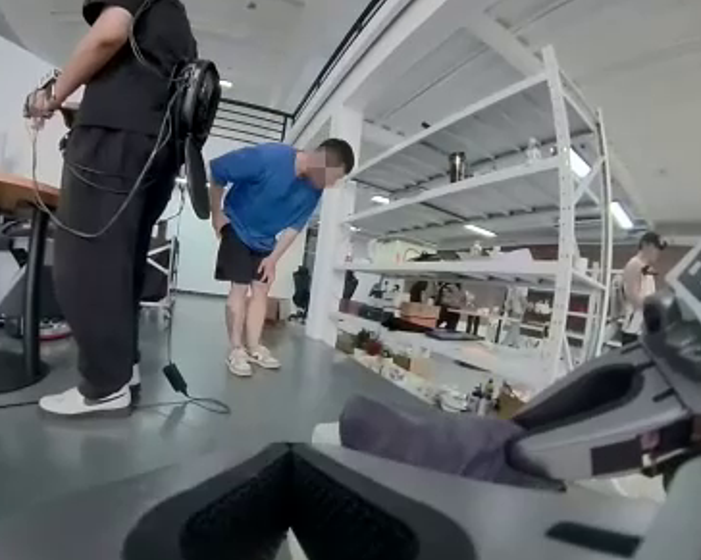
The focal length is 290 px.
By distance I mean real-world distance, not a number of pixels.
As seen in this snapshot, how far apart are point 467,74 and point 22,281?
380.1cm

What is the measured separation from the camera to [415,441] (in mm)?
155

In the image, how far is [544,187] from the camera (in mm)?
1335

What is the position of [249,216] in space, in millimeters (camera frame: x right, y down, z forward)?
(-519, -342, 1445)

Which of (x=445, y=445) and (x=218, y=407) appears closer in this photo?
(x=445, y=445)

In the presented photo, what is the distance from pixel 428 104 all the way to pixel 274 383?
3.196 m

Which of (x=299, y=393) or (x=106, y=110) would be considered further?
(x=299, y=393)

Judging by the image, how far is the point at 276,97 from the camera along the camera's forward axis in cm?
648.4

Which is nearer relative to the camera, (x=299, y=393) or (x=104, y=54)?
(x=104, y=54)

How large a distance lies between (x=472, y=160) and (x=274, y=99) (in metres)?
6.352

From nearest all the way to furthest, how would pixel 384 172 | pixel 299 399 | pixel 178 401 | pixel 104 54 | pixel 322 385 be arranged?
pixel 104 54
pixel 178 401
pixel 299 399
pixel 322 385
pixel 384 172

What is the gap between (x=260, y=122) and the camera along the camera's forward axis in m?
4.926

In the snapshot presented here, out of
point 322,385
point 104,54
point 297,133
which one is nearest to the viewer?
point 104,54

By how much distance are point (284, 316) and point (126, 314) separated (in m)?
2.484

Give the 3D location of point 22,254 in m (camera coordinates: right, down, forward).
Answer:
(-1.824, -0.183, 1.000)

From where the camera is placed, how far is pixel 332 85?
2855mm

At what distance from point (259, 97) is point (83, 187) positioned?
24.703ft

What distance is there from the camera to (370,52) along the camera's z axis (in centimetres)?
228.9

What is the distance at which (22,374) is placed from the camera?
686 mm

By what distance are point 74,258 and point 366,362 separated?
7.274 feet

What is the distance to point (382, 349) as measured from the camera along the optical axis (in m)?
2.607

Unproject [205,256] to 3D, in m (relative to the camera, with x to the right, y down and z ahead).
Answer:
(-2.843, -0.492, 5.251)

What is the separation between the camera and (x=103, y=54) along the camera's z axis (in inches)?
20.61
